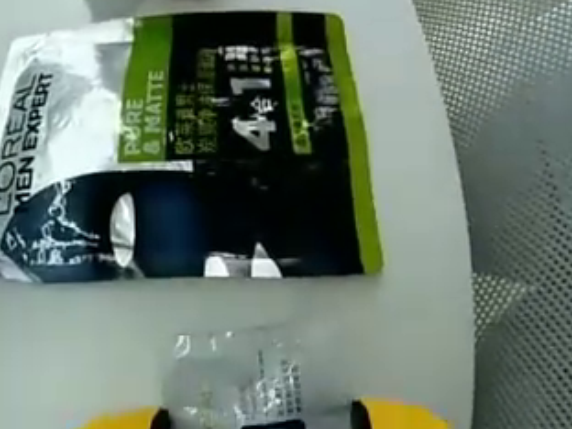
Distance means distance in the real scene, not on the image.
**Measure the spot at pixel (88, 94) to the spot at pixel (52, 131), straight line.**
Around 0.021 meters.

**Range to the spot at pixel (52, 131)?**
Around 0.131 meters.

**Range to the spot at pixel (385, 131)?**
Around 0.159 meters.

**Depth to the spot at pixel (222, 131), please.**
Around 0.142 meters.

